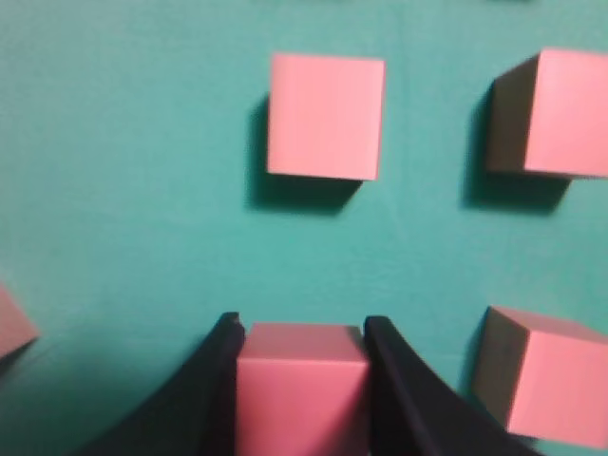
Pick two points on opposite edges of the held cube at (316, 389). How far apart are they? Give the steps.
Actual size ≈ 2.9 cm
Endpoints: (236, 389), (367, 389)
Size in pixels = 367 - 236 = 131 px
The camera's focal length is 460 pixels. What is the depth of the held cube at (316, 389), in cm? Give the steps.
Depth = focal length · actual size / size in pixels = 460 · 2.9 / 131 = 10.2 cm
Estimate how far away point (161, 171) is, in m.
0.174
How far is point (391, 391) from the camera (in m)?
0.089
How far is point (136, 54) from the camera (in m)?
0.170
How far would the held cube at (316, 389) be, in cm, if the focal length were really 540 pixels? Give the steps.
Depth = focal length · actual size / size in pixels = 540 · 2.9 / 131 = 12.0 cm
